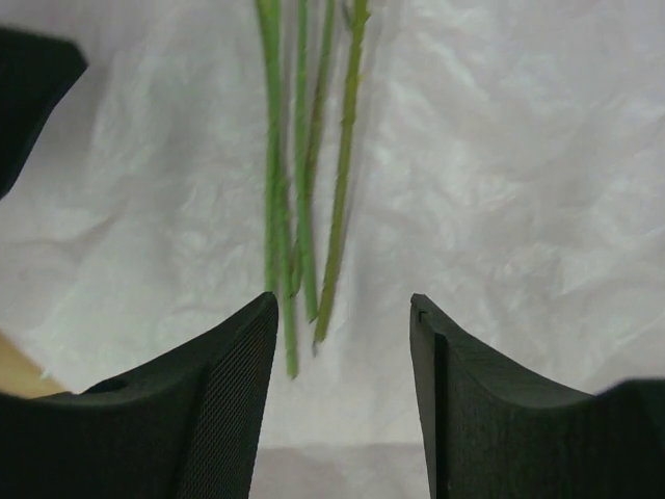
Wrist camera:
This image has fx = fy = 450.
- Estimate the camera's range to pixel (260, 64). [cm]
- The camera is 23.9 cm from pixel (260, 64).
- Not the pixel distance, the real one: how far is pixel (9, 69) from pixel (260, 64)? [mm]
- Straight line: 113 mm.
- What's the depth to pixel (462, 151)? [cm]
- Its depth is about 23.8 cm.
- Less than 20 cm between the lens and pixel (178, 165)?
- nope
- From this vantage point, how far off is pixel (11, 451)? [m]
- About 0.042 m.
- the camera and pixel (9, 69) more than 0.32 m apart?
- nope
